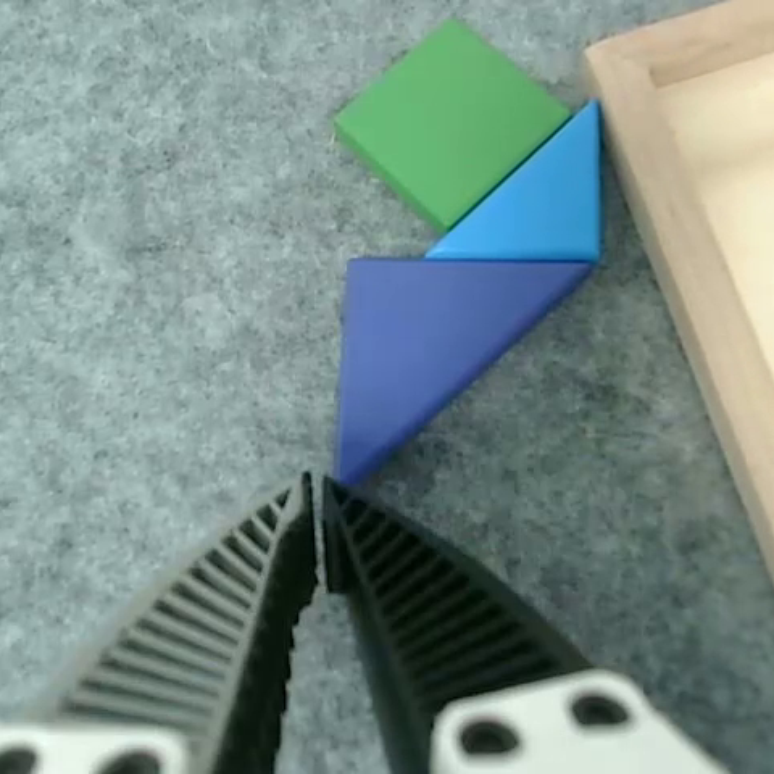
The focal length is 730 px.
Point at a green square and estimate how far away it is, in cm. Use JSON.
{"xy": [453, 116], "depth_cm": 14.9}
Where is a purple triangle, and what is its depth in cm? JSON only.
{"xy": [428, 323], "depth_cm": 14.0}
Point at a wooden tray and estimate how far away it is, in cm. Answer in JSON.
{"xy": [758, 113], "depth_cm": 14.8}
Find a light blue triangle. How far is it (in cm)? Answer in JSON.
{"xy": [544, 213], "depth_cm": 14.2}
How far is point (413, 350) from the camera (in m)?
0.139
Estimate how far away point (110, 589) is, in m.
0.145
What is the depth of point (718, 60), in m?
0.148
